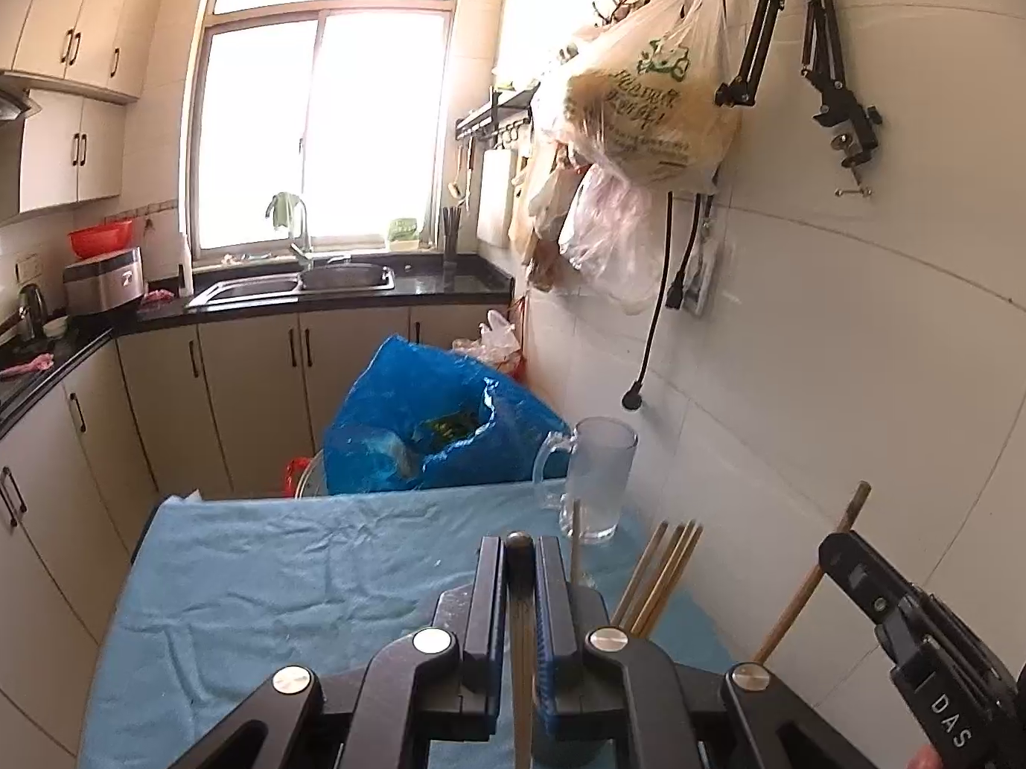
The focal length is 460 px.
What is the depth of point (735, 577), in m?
0.586
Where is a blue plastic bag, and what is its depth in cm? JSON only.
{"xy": [436, 426], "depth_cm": 92.5}
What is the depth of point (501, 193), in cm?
143.2
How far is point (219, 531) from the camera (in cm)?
51.6
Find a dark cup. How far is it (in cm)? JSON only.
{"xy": [566, 750], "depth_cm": 30.4}
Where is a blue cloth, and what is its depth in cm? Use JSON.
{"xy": [265, 590], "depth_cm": 45.2}
